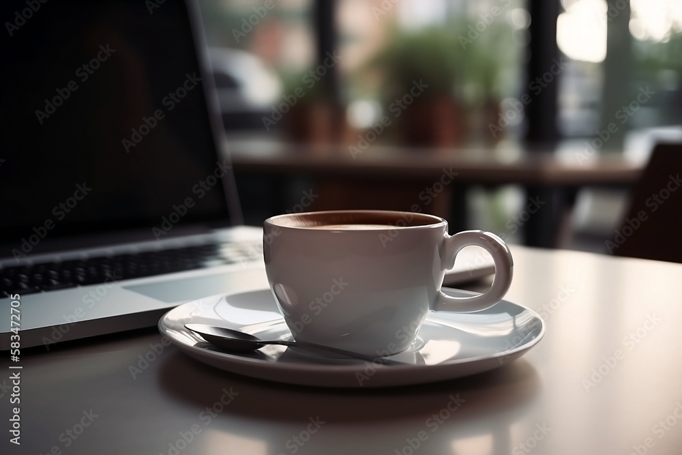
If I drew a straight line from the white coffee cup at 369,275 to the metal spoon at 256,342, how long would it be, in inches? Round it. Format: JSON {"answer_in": 2}
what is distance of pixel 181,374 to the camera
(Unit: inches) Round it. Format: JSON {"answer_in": 17}
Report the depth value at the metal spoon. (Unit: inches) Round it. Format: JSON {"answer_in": 17}
